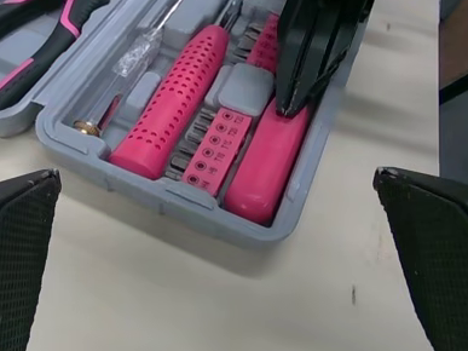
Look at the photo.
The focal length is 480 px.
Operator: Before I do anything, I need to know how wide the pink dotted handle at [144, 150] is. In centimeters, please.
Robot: about 2 cm
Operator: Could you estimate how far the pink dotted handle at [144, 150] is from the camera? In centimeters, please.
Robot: about 19 cm
